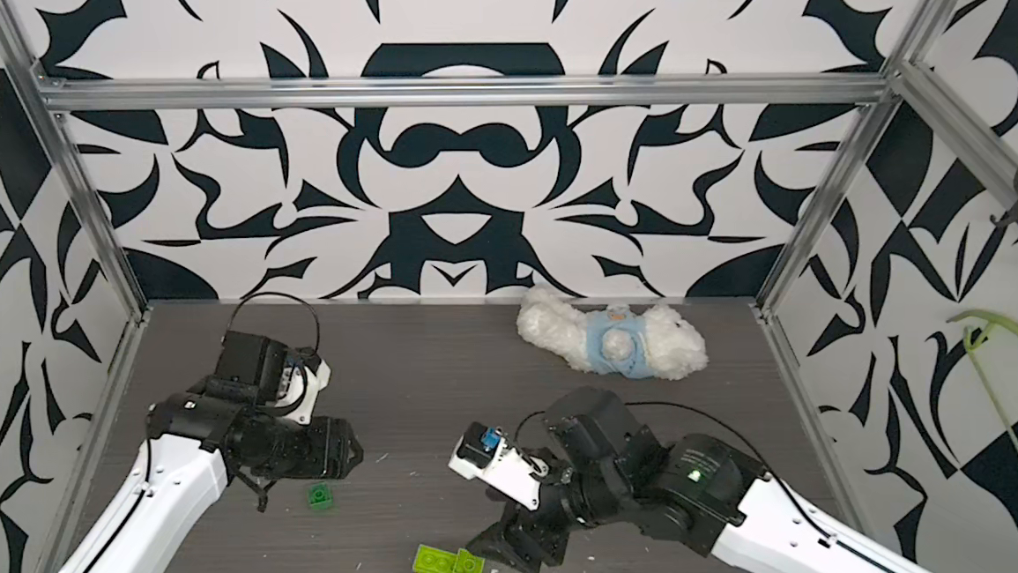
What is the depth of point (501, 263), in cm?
121.9
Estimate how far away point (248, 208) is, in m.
1.130
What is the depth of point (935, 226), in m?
0.876
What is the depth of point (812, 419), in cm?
113.6
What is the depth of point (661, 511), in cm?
50.3
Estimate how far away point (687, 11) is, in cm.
88.4
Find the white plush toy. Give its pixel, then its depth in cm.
(615, 340), 101.4 cm
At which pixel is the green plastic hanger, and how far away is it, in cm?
(973, 336), 80.0 cm
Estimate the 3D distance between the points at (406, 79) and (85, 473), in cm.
78.4
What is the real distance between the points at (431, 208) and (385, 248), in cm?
12.0
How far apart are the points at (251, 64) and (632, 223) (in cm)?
66.3
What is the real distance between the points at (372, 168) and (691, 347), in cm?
57.9
